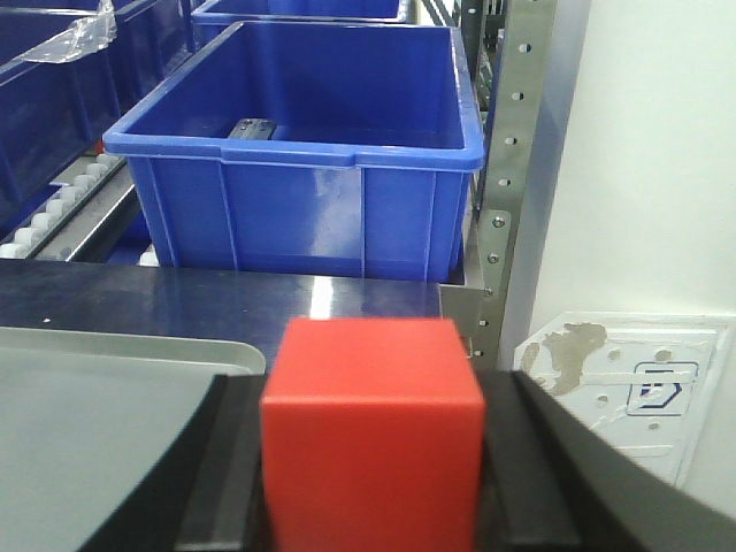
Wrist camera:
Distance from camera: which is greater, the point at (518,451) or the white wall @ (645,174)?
The white wall @ (645,174) is deeper.
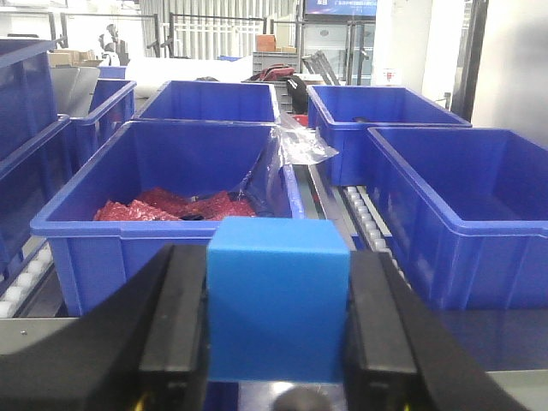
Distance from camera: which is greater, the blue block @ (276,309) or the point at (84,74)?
The point at (84,74) is deeper.
